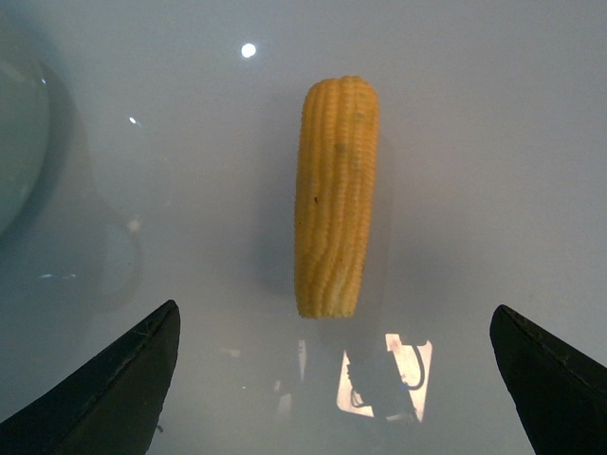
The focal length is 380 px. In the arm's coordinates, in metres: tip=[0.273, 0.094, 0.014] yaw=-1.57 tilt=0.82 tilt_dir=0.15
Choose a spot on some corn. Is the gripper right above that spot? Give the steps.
Corn: pixel (340, 118)
Where the gripper would land: (349, 331)
Offset right in the picture ~ -0.001 m
Offset up in the picture ~ 0.116 m
Picture right, in the arm's axes = (cos(yaw), sin(yaw)) = (cos(-1.57), sin(-1.57)) = (0.001, -1.000)
Picture up, in the arm's axes = (-sin(yaw), cos(yaw)) = (1.000, 0.001)
Move = offset right * picture right + offset up * picture up = -0.001 * (0.001, -1.000) + 0.116 * (1.000, 0.001) = (0.116, 0.001) m
New position = tip + move = (0.273, 0.094) + (0.116, 0.001) = (0.389, 0.095) m
Length of the move = sqrt(0.116**2 + 0.001**2) = 0.116 m
Lined up (within 0.02 m)? 0.116 >= 0.02, so no
